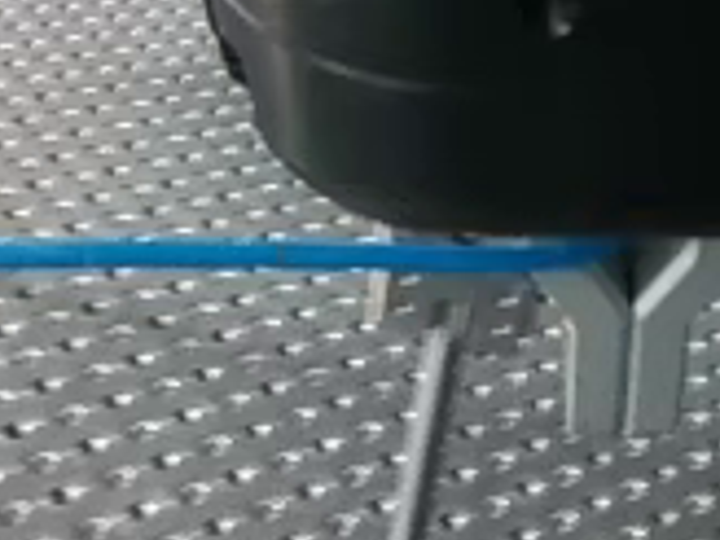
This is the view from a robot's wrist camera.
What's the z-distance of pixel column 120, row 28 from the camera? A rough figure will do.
Looks like 0.59 meters.

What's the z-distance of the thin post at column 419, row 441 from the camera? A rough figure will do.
Looks like 0.28 meters.

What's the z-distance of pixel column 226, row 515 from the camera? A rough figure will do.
Looks like 0.36 meters.

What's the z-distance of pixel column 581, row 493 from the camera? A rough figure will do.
Looks like 0.38 meters.

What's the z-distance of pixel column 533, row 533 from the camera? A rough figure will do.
Looks like 0.37 meters.

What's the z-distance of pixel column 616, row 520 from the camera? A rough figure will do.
Looks like 0.38 meters.

